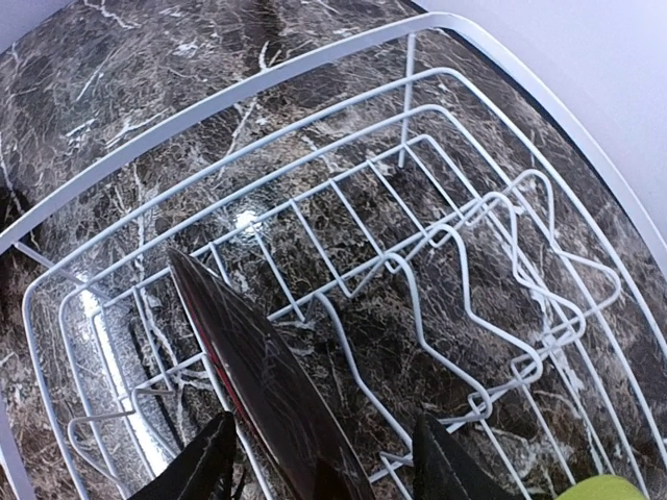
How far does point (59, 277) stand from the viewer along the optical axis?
0.802 ft

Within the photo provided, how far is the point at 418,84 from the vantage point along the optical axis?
0.953 feet

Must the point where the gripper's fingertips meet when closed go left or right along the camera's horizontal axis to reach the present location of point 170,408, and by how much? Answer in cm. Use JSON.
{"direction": "left", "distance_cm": 10.3}

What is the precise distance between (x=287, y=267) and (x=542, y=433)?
0.212 meters

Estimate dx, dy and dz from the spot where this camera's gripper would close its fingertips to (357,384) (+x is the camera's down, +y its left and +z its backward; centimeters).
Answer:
(3.0, -2.1, -11.6)

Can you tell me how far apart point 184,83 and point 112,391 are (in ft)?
0.928

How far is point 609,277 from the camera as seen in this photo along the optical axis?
0.722 feet

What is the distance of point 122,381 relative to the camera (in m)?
0.215

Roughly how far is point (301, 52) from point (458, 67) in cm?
15.3

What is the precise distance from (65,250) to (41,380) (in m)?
0.150

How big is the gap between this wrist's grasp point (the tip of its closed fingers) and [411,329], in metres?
0.138

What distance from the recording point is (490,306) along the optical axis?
22.1 cm

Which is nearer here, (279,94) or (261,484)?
(261,484)

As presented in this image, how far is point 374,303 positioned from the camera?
0.227 m

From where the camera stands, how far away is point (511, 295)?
0.223 m

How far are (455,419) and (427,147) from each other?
0.200 m

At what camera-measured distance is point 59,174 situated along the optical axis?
11.12 inches

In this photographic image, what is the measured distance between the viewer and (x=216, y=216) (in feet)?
0.834

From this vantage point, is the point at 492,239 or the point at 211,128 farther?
the point at 211,128

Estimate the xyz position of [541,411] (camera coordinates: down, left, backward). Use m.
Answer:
(0.108, -0.147, -0.194)

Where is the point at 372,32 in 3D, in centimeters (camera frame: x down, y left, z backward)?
(-10.7, -2.4, -15.2)

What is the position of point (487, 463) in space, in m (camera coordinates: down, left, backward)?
(0.136, -0.105, -0.186)

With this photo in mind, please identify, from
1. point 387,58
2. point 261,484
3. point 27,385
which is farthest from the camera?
point 387,58

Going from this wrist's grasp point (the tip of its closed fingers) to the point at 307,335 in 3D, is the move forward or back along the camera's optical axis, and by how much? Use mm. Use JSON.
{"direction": "forward", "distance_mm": 128}

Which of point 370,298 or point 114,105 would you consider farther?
point 114,105

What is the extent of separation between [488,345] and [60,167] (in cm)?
40.6

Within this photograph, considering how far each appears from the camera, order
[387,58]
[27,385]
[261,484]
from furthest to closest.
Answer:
[387,58] → [27,385] → [261,484]
